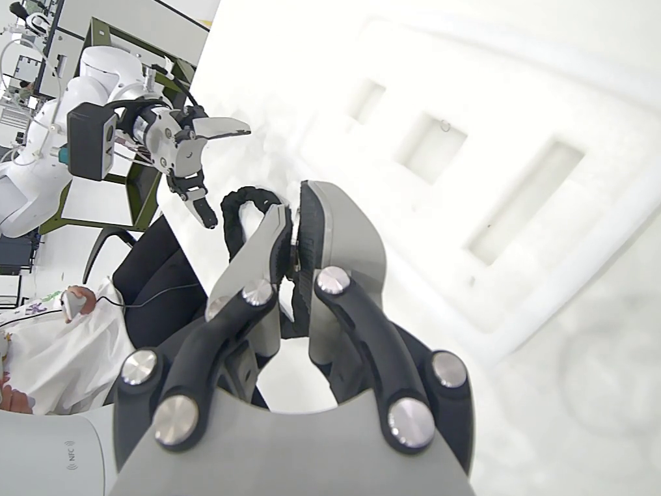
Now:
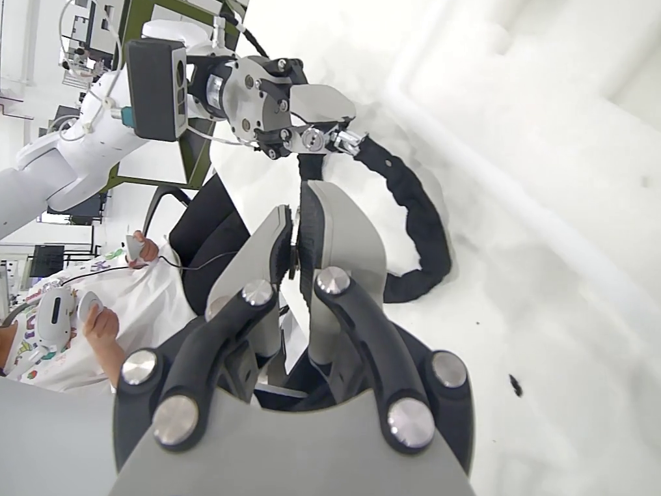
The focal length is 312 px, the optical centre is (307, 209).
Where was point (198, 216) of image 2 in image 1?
[143, 255]
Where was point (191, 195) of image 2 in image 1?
[137, 236]
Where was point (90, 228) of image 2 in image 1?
[17, 278]
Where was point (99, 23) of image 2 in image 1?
[51, 71]
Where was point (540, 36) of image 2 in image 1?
[372, 124]
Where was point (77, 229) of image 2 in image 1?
[2, 279]
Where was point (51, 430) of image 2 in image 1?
[5, 439]
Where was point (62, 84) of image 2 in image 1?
out of view
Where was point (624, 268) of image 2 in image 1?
[410, 260]
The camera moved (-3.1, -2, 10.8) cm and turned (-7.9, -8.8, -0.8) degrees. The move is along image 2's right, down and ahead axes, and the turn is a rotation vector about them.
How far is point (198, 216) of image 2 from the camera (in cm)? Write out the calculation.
Match in image 1: (143, 255)
Lens distortion: small
With the camera's turn undone = (143, 255) rotated by (7.9, 8.8, 0.8) degrees = (201, 208)
Shift in y = 208 - 216 = -8 px, too small to triangulate
Depth ≈ 87.2 cm
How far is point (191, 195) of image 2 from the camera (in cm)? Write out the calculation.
Match in image 1: (137, 236)
Lens distortion: small
With the camera's turn undone = (137, 236) rotated by (7.9, 8.8, 0.8) degrees = (195, 191)
Shift in x = 195 - 191 = 4 px, too small to triangulate
Depth ≈ 132.8 cm
